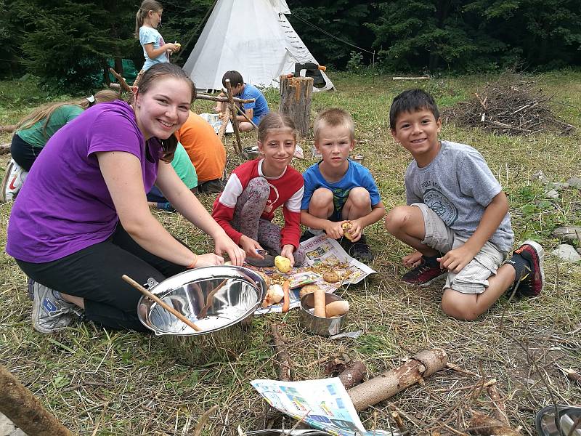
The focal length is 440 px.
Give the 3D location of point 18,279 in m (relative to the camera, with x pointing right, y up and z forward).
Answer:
(-1.59, -0.36, 2.57)

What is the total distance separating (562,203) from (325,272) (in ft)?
7.11

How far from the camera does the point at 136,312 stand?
2.01 meters

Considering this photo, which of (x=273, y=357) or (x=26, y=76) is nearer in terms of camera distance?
(x=273, y=357)

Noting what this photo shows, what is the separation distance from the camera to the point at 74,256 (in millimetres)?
1943

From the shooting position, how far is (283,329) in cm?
215

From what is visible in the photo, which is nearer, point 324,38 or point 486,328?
point 486,328

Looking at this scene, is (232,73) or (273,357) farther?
(232,73)

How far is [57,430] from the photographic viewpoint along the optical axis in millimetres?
1030

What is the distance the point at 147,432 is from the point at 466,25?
16204 mm

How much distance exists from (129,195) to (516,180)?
146 inches

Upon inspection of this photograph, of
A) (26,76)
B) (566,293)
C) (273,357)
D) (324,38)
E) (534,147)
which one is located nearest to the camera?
(273,357)

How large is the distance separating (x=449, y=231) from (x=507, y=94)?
16.9 ft

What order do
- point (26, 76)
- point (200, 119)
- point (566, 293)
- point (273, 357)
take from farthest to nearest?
point (26, 76), point (200, 119), point (566, 293), point (273, 357)

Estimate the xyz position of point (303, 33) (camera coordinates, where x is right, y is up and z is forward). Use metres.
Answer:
(0.45, 6.60, 15.73)

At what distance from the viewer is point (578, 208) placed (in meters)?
3.45

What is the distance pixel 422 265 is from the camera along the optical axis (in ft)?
8.79

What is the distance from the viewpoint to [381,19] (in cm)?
1485

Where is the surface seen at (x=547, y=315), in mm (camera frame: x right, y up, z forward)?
(1291, -488, 2215)

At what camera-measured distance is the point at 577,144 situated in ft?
17.8

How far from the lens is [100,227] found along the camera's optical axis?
206 centimetres

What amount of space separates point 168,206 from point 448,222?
7.41 feet

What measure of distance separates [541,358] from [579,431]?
0.60 meters
